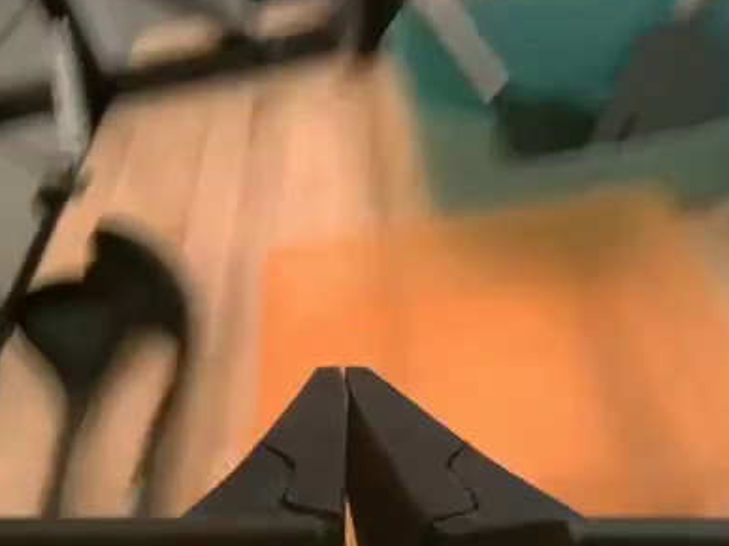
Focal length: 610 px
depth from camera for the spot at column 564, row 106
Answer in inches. 21.1in.
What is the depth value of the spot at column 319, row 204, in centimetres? 53.6cm.
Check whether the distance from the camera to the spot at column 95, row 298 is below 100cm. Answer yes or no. Yes.
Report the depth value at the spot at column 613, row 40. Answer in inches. 21.3in.
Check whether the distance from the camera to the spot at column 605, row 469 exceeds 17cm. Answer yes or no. Yes.
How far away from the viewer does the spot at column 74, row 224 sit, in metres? 0.573m.
